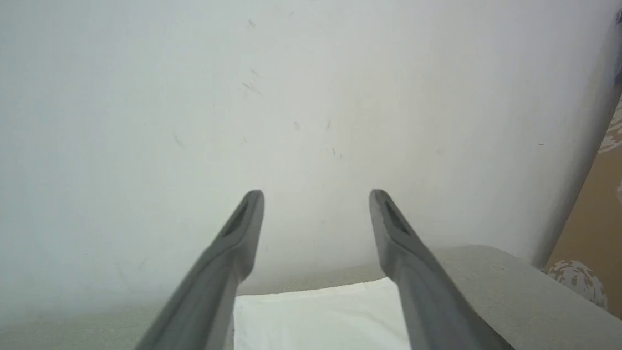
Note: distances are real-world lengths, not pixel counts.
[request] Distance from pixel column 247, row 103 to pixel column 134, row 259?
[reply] 343 millimetres.
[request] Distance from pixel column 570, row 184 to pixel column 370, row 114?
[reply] 868 millimetres.
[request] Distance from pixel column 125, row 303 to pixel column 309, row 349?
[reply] 389 millimetres.
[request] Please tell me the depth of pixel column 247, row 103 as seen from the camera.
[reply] 456 millimetres.
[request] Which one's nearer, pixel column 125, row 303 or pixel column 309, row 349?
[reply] Pixel column 309, row 349.
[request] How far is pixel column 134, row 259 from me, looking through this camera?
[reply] 502 millimetres.
